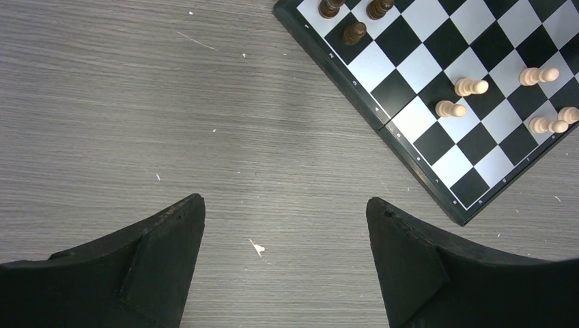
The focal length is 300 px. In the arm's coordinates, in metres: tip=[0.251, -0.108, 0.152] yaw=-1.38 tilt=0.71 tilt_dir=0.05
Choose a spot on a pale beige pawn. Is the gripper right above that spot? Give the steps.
Pale beige pawn: pixel (533, 75)
Spot straight below the gripper: (268, 160)
Gap right in the image ≈ 0.236 m
Gap up in the image ≈ 0.080 m
Image right, in the arm's axes = (cos(yaw), sin(yaw)) = (cos(-1.38), sin(-1.38)) = (0.190, -0.982)
Image up, in the arm's axes = (-sin(yaw), cos(yaw)) = (0.982, 0.190)
Move = gap right × image right + gap up × image up = 0.236 × (0.190, -0.982) + 0.080 × (0.982, 0.190) = (0.123, -0.217) m
Goal = tip + move = (0.251, -0.108) + (0.123, -0.217) = (0.374, -0.325) m
Length of the move = √(0.123² + (-0.217)²) = 0.249 m
Lined up (within 0.02 m)? 0.249 ≥ 0.02, so no
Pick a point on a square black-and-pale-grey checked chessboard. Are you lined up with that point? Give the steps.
Square black-and-pale-grey checked chessboard: pixel (439, 41)
Spot straight below the gripper: (268, 160)
Gap right in the image ≈ 0.150 m
Gap up in the image ≈ 0.108 m
Image right, in the arm's axes = (cos(yaw), sin(yaw)) = (cos(-1.38), sin(-1.38)) = (0.190, -0.982)
Image up, in the arm's axes = (-sin(yaw), cos(yaw)) = (0.982, 0.190)
Move = gap right × image right + gap up × image up = 0.150 × (0.190, -0.982) + 0.108 × (0.982, 0.190) = (0.135, -0.127) m
Goal = tip + move = (0.251, -0.108) + (0.135, -0.127) = (0.386, -0.235) m
Length of the move = √(0.135² + (-0.127)²) = 0.185 m
Lined up (within 0.02 m)? 0.185 ≥ 0.02, so no
